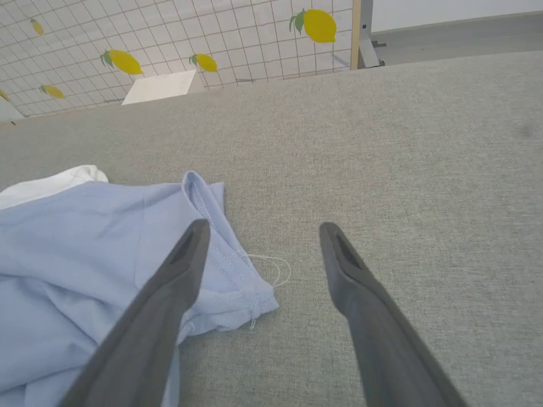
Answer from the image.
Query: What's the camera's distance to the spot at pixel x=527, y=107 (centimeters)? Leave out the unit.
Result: 24.3
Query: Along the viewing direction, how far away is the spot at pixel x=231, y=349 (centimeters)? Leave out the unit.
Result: 17.0
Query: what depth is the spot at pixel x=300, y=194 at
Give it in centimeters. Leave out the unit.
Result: 22.7
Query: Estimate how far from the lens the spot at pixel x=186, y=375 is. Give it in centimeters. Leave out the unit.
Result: 16.7
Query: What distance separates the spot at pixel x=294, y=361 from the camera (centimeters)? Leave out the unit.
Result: 16.2
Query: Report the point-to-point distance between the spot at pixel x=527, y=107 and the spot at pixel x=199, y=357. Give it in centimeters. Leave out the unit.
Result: 32.7
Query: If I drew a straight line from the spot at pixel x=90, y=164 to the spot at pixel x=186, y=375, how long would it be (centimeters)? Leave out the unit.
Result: 25.2
